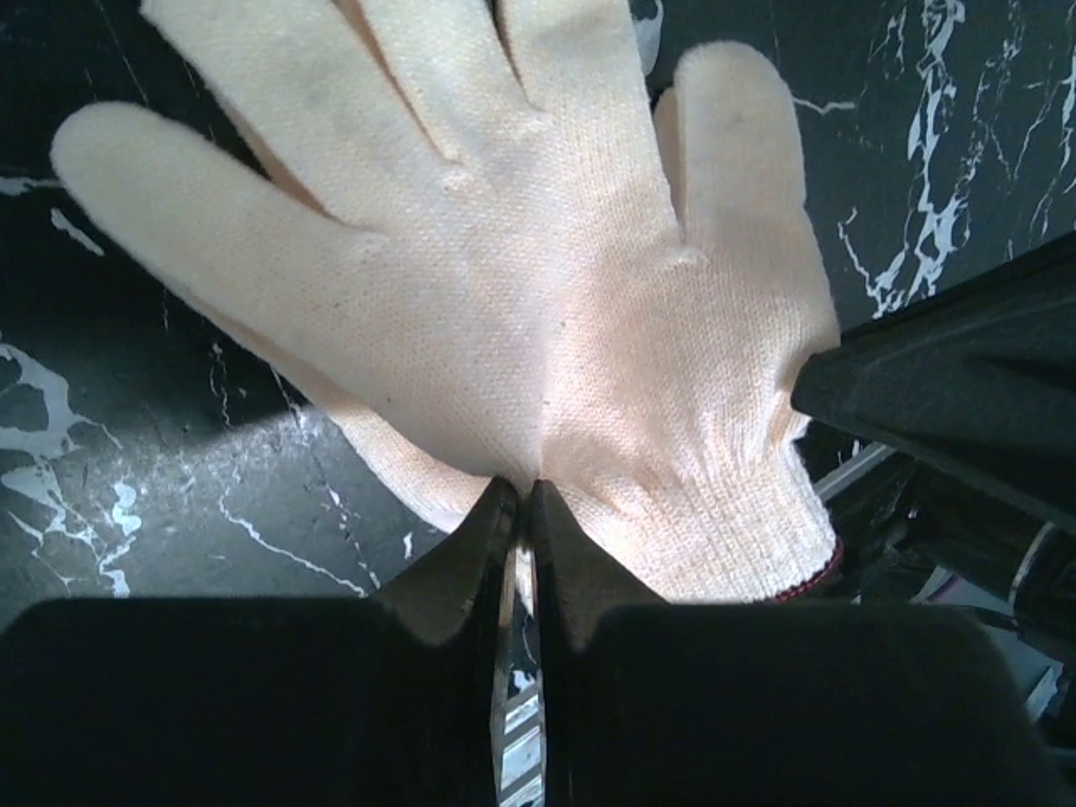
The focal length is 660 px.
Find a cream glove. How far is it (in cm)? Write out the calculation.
Position in the image: (476, 268)
Endpoints: (187, 300), (829, 300)
Size in pixels = 829 - 187 = 642 px
Actual size ≈ 13.8 cm
Distance from the camera = focal length * actual size / size in pixels = 660 * 13.8 / 642 = 14.2 cm
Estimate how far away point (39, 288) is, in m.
0.127
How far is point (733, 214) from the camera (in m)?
0.159
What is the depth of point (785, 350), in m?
0.153
